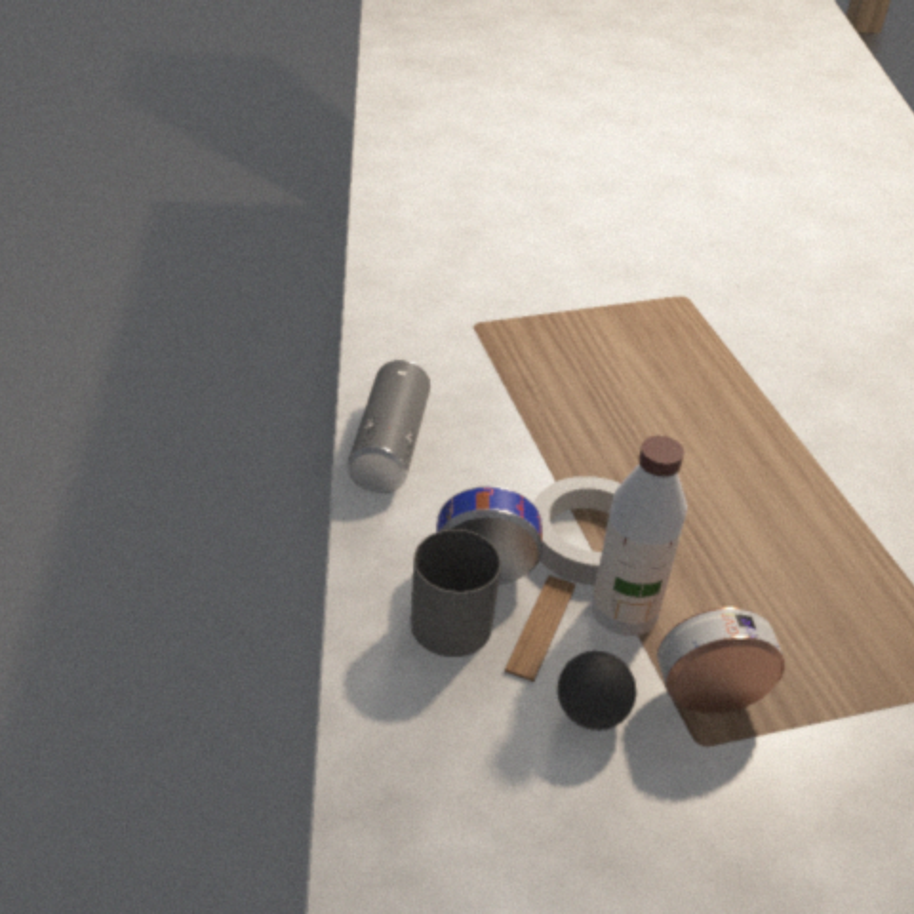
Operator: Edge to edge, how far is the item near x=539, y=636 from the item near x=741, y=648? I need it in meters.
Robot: roughly 0.09m
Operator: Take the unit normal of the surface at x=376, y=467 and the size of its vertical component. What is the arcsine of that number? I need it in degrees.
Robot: roughly 0 degrees
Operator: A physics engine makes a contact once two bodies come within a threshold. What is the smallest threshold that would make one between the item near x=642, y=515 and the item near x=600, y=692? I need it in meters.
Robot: roughly 0.05m
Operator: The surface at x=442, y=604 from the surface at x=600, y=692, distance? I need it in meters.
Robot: roughly 0.13m
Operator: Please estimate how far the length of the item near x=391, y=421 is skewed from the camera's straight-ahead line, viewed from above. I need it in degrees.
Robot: roughly 5 degrees
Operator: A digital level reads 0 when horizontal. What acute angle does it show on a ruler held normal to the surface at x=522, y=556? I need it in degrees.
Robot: roughly 0 degrees
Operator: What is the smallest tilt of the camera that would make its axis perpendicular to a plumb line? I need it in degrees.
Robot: roughly 41 degrees
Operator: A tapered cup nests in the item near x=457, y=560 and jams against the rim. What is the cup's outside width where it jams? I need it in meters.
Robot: roughly 0.06m
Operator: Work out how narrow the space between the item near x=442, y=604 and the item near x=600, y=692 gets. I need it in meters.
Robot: roughly 0.07m
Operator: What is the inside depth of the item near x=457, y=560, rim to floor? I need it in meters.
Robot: roughly 0.07m
